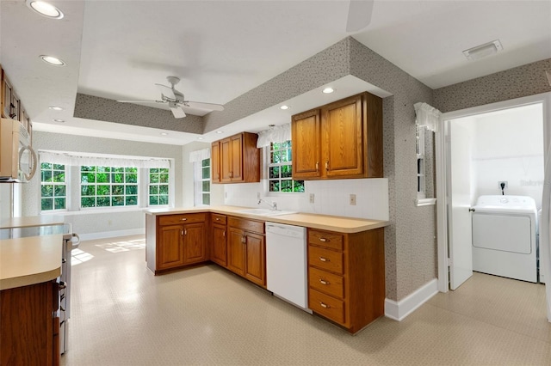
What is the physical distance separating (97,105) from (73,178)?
3.36 m

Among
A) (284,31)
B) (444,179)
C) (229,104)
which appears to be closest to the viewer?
(284,31)

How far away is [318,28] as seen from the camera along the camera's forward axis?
196cm

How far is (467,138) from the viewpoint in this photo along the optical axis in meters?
3.49

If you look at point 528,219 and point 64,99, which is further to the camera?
point 528,219

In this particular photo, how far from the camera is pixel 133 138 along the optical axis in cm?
592

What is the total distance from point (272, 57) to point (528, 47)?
219 cm

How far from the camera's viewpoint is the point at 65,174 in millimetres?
5773

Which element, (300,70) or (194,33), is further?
(300,70)

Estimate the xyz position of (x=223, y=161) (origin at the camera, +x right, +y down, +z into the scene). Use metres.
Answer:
(-0.90, -0.36, 4.45)

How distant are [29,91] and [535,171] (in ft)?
20.5

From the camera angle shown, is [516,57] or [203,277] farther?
[203,277]

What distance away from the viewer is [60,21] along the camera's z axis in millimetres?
1420

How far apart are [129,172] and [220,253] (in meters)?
4.31

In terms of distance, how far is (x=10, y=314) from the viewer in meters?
1.01

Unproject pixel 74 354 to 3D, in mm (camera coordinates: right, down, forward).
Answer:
(-1492, 1275, 1915)

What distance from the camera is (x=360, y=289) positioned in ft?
7.29

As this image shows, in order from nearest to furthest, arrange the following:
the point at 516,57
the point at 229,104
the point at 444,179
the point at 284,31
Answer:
the point at 284,31 → the point at 516,57 → the point at 444,179 → the point at 229,104

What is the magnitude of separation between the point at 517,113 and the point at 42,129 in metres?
8.19

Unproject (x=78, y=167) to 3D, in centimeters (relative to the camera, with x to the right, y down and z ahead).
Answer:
(-451, -35, 591)

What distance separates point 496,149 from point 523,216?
49.1 inches

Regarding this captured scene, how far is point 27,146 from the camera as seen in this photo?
6.97ft

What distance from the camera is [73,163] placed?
571 centimetres
